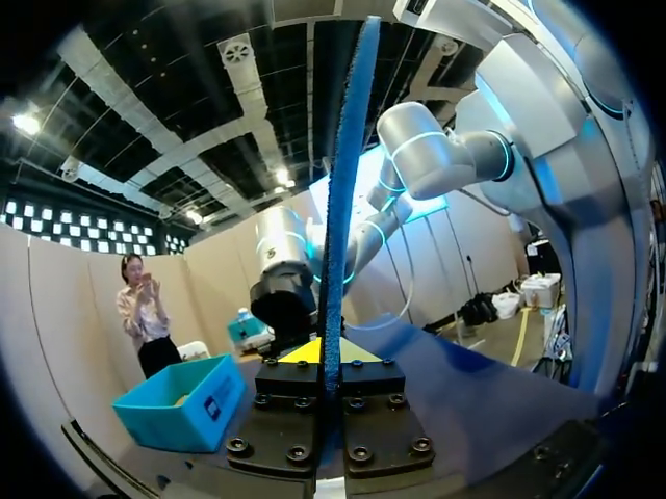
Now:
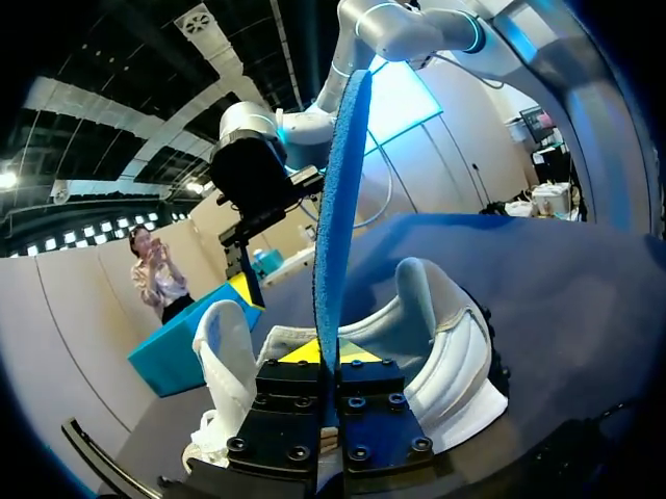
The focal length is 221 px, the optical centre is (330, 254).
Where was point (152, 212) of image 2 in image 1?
[148, 227]
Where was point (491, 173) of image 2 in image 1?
[484, 264]
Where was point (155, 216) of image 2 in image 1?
[150, 232]
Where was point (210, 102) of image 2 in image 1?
[229, 137]
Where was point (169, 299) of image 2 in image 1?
[149, 337]
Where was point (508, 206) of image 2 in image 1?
[495, 298]
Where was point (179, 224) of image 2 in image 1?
[172, 257]
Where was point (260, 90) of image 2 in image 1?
[277, 138]
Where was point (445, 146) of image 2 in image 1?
[444, 238]
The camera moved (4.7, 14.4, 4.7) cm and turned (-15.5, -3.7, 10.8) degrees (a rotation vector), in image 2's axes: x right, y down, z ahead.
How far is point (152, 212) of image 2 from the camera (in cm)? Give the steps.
Match in image 1: (148, 227)
Lens distortion: too large to triangulate
Depth ~ 487.3 cm
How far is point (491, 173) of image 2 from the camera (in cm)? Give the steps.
Match in image 1: (484, 264)
Lens distortion: too large to triangulate
Depth ~ 189.7 cm
